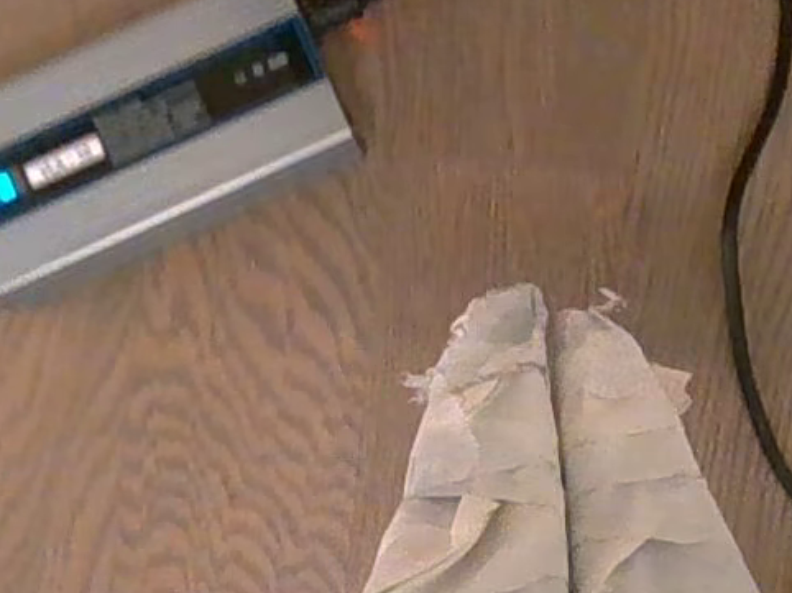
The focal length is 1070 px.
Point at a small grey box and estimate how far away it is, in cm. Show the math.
Pixel: (174, 132)
Edge pixels: (88, 45), (174, 237)
Apparent size = √((174 − 88)² + (237 − 45)²) = 210 px
True size ≈ 10.6 cm
Depth = focal length × true size ÷ apparent size = 1070 × 10.6 ÷ 210 = 54.0 cm
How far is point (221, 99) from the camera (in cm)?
53.7
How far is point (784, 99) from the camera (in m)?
0.58
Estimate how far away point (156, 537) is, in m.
0.59
